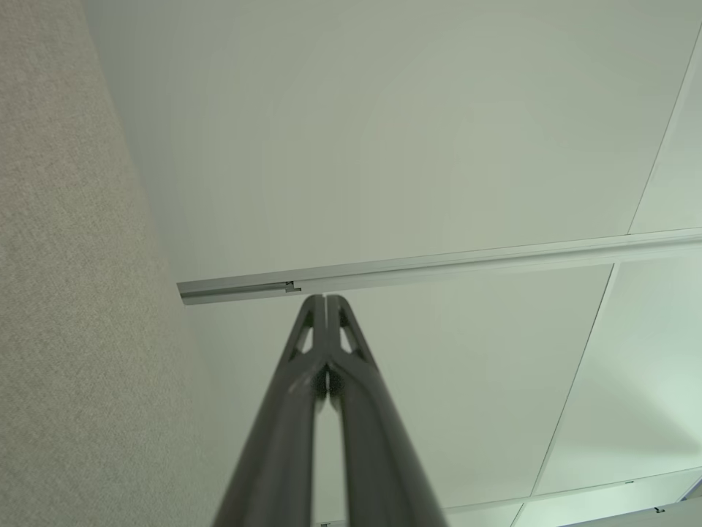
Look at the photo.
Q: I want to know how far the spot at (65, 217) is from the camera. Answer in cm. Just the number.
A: 21.5
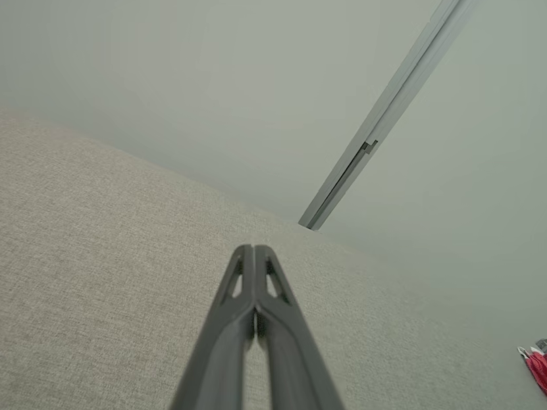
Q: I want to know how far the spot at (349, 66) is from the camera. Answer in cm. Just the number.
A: 48.0
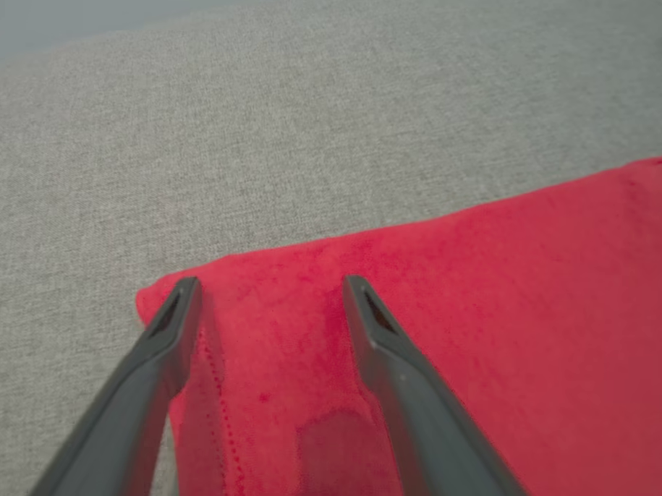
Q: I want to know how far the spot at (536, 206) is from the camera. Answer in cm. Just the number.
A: 13.6
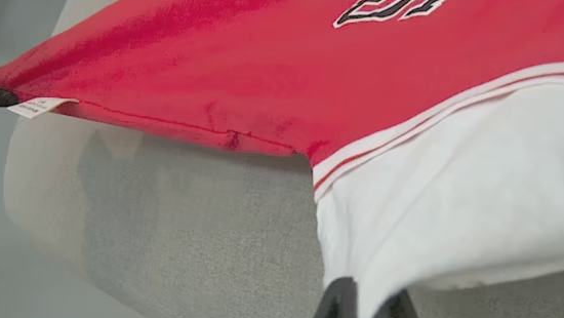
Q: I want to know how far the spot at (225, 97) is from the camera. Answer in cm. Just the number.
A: 28.8
